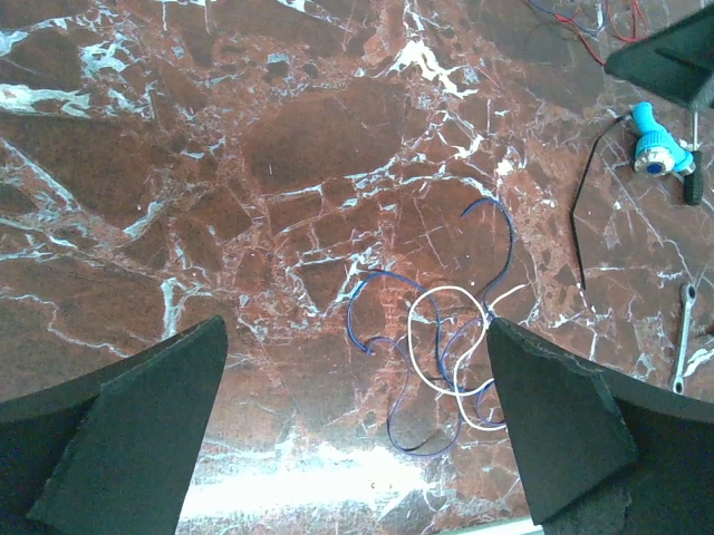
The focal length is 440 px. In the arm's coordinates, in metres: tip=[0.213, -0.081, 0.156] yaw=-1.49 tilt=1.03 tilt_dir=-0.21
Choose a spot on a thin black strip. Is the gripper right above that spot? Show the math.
Thin black strip: pixel (573, 225)
Going straight down, the gripper lands at: (246, 314)
Gap right in the image ≈ 0.334 m
Gap up in the image ≈ 0.086 m
Image right, in the arm's axes = (cos(yaw), sin(yaw)) = (cos(-1.49), sin(-1.49)) = (0.081, -0.997)
Image up, in the arm's axes = (-sin(yaw), cos(yaw)) = (0.997, 0.081)
Move = gap right × image right + gap up × image up = 0.334 × (0.081, -0.997) + 0.086 × (0.997, 0.081) = (0.113, -0.326) m
New position = tip + move = (0.213, -0.081) + (0.113, -0.326) = (0.326, -0.407) m
Length of the move = √(0.113² + (-0.326)²) = 0.345 m
Lined up (within 0.02 m)? 0.345 ≥ 0.02, so no
